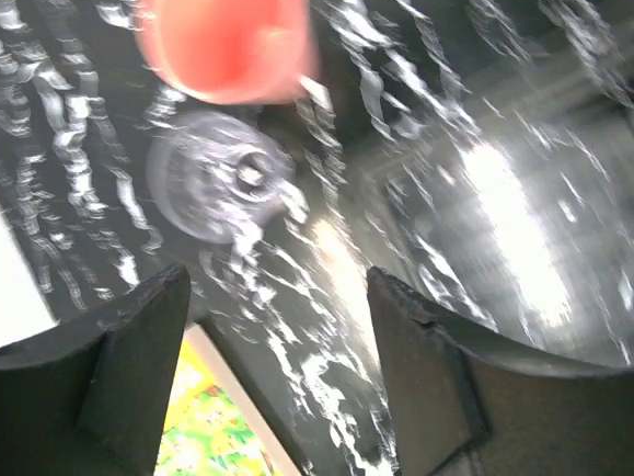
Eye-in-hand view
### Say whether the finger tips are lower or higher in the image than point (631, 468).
higher

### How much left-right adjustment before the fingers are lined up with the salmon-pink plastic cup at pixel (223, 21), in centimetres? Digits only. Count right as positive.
-4

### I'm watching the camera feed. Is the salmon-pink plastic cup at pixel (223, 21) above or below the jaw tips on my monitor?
above

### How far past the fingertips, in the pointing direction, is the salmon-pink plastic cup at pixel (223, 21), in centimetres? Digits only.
19

